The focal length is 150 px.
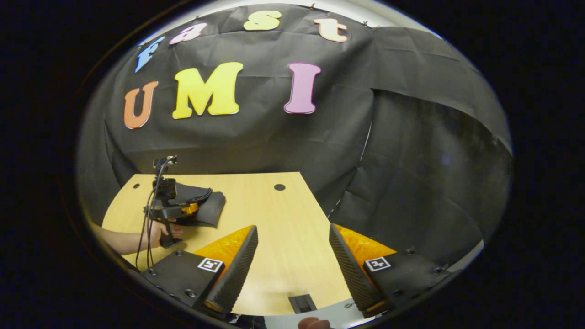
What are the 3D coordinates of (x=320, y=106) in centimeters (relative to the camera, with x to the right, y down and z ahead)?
(14.2, -36.3, 68.6)

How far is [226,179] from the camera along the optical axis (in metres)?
0.709

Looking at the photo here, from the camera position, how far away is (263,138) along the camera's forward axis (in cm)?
70.1

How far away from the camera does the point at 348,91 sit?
66.0 centimetres

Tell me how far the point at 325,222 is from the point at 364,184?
524 millimetres

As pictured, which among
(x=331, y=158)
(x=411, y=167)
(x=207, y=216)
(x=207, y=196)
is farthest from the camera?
(x=331, y=158)

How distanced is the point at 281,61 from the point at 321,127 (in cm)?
45.4

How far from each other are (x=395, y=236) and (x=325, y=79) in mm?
1126

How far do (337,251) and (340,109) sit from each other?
0.786 m

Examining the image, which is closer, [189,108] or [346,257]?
[346,257]

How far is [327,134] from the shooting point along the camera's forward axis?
0.785 meters

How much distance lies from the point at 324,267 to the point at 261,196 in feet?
1.381

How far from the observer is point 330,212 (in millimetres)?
1132

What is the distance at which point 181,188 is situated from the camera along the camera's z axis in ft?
1.723

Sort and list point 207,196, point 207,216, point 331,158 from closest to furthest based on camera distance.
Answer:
point 207,216 < point 207,196 < point 331,158

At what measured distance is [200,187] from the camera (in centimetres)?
61.6

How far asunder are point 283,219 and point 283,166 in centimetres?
39.3

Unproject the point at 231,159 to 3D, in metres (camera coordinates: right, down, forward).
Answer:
(-0.322, -0.053, 0.717)

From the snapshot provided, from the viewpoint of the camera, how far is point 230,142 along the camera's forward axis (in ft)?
2.157

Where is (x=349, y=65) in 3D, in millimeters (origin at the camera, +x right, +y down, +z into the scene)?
(317, -656, 572)

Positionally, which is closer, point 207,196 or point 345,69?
point 207,196

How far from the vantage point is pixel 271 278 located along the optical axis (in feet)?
0.923
